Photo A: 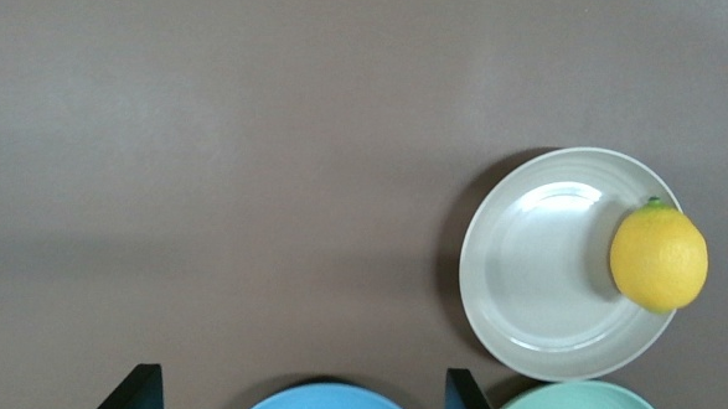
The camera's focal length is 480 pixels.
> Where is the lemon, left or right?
Right.
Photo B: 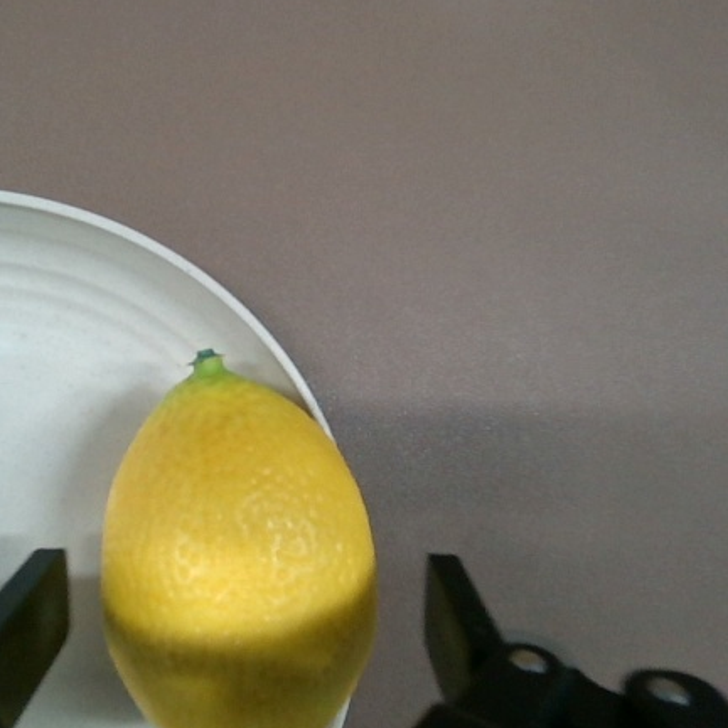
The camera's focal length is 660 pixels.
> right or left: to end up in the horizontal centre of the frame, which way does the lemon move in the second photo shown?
Right.
